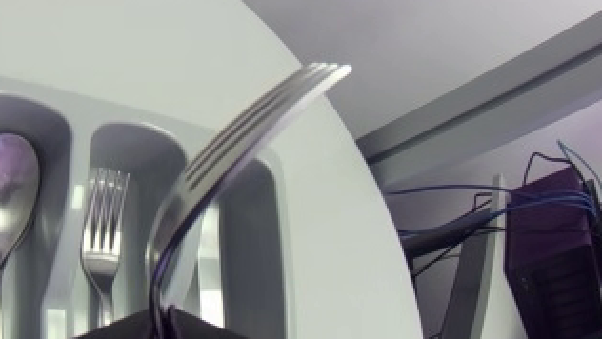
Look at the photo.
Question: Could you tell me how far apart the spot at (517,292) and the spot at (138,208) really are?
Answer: Roughly 80.8 centimetres.

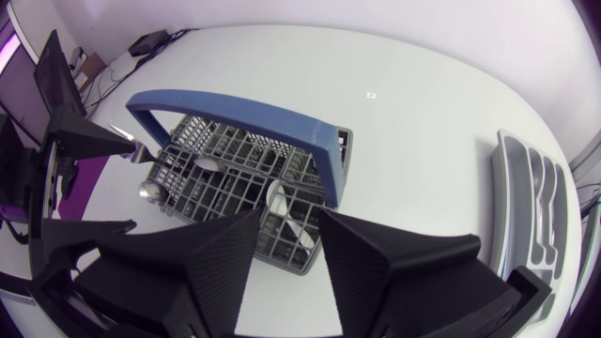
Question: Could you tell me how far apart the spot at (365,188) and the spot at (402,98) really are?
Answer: Roughly 21.3 centimetres.

